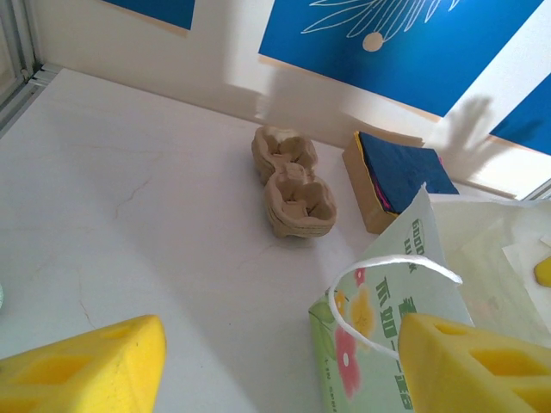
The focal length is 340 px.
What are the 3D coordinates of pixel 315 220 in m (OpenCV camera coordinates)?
(0.056, 0.021, 0.482)

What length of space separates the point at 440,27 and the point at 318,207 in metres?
0.386

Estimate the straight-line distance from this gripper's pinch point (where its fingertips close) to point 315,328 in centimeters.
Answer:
33.6

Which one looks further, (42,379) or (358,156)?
(358,156)

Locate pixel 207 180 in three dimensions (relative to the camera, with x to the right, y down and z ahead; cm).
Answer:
(-11.3, -4.2, 55.3)

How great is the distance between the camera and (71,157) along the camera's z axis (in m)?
0.492

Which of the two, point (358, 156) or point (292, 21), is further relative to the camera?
point (358, 156)

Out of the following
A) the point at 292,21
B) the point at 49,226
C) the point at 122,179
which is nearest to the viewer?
the point at 49,226

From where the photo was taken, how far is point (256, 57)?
623mm

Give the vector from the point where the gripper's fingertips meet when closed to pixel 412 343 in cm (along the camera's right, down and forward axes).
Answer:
(3.3, 0.0, -0.8)

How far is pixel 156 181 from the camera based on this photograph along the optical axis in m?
0.518

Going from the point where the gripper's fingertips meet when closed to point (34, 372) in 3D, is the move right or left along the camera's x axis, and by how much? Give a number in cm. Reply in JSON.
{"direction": "left", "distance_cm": 4.9}

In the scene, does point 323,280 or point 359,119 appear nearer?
point 323,280

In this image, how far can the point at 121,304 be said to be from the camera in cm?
38.9

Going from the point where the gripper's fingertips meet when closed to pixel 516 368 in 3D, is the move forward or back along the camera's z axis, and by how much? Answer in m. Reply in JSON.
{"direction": "back", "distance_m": 0.025}

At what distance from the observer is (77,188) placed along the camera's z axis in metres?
0.465

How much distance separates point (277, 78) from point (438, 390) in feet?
2.132

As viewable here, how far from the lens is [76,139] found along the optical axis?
20.34 inches

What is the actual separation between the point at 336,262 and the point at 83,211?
37.1 cm

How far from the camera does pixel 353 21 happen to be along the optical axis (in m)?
0.576

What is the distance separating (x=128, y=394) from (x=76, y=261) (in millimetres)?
388

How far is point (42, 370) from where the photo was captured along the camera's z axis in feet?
0.223

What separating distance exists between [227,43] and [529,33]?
0.533 m

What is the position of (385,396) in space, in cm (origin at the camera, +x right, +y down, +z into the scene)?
(8.4, 14.7, 25.9)

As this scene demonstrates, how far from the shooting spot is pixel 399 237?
0.247 meters

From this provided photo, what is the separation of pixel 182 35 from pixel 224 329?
0.497 meters

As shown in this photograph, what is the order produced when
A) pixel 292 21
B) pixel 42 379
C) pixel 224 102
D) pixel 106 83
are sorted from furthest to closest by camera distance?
pixel 224 102
pixel 106 83
pixel 292 21
pixel 42 379
